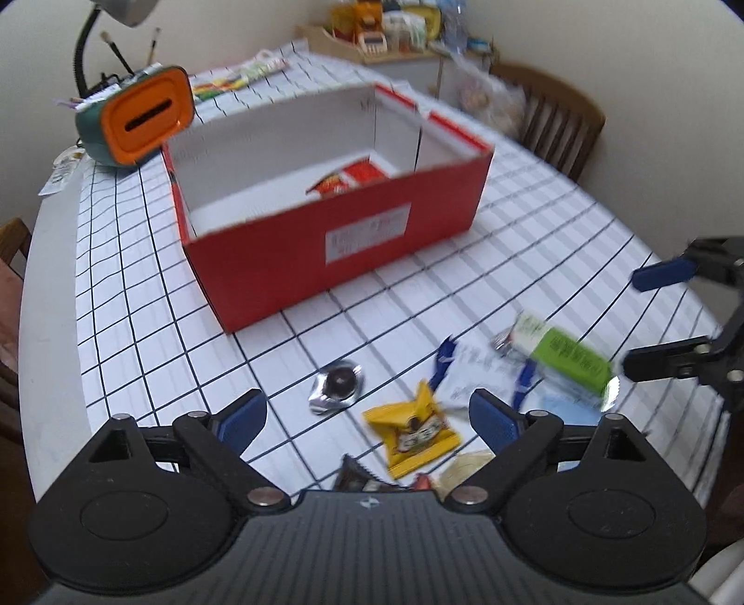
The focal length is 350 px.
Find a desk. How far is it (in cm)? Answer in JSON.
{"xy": [116, 298], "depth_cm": 31.1}
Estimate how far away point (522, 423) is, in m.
0.093
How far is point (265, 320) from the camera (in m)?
0.303
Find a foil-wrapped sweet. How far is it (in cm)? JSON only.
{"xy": [336, 388], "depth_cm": 26.1}
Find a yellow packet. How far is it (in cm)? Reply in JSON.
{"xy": [412, 435], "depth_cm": 22.5}
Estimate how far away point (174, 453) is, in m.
0.079
